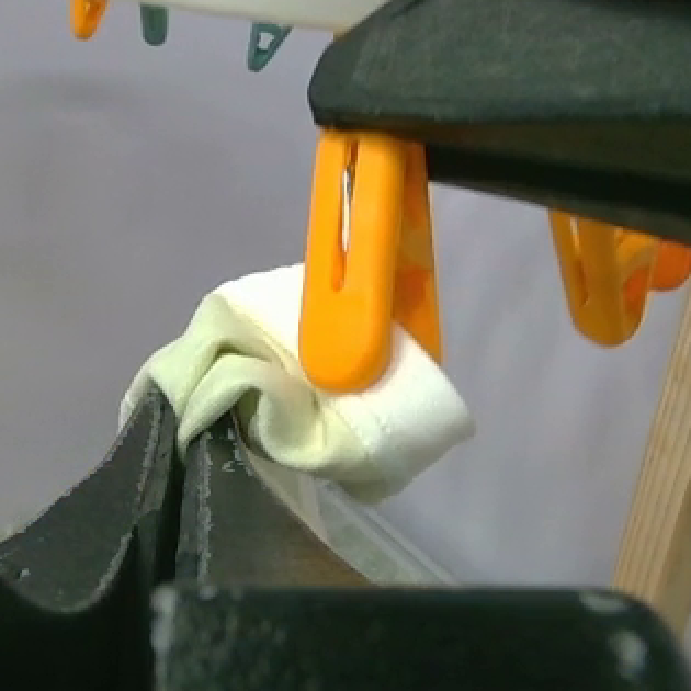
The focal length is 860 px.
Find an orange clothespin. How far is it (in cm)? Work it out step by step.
Location: (371, 281)
Endpoints: (369, 134), (369, 384)
Size in pixels = 384 − 134 = 250 px
Real size ≈ 3.8 cm
Distance = focal length × real size / size in pixels = 860 × 3.8 / 250 = 13.1 cm
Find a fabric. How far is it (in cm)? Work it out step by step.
Location: (376, 437)
Endpoints: (187, 327), (420, 472)
Size in pixels = √((420 − 187)² + (472 − 327)²) = 274 px
Real size ≈ 4.4 cm
Distance = focal length × real size / size in pixels = 860 × 4.4 / 274 = 13.8 cm
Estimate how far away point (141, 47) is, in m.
0.630
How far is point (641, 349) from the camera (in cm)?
53.7
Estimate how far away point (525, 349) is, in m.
0.622
